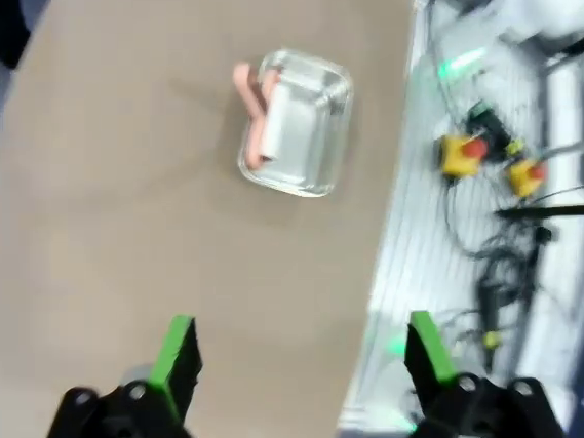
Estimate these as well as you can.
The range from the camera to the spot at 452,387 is 9 cm.
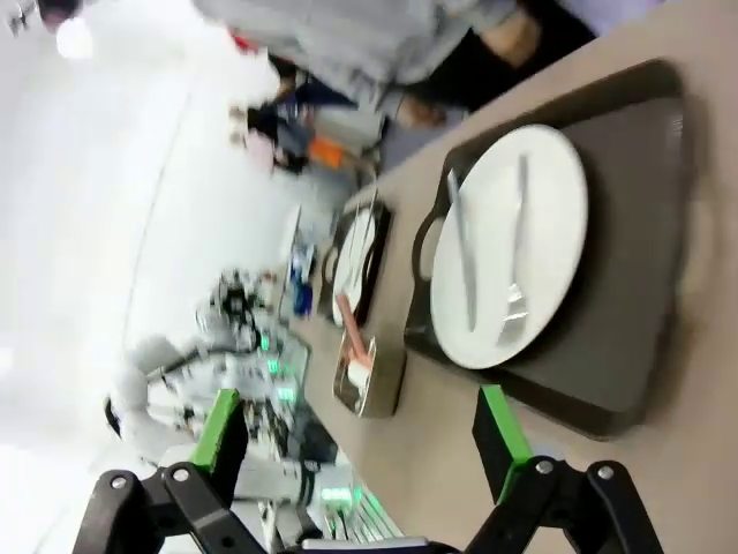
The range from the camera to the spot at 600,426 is 27 cm.
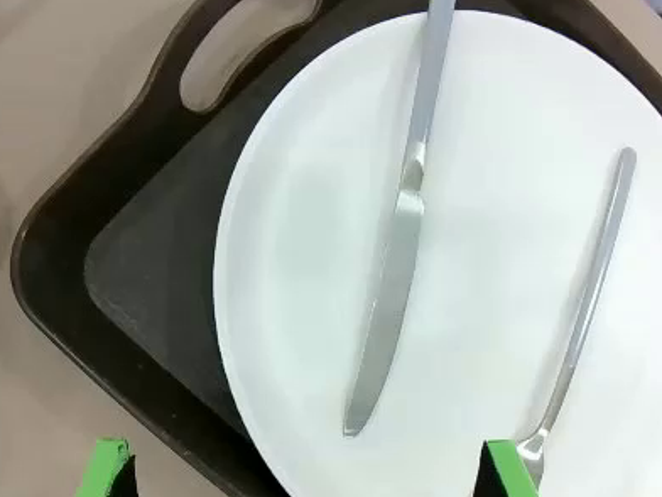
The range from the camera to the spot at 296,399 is 23 cm.
